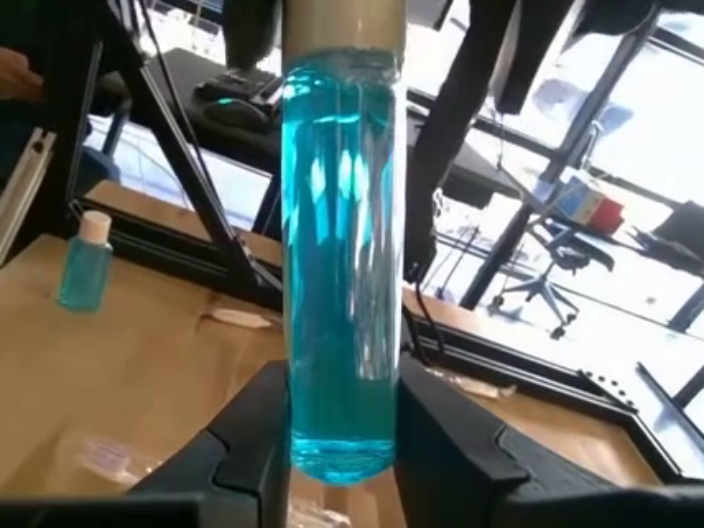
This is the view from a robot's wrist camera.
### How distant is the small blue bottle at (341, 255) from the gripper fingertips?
about 0.03 m

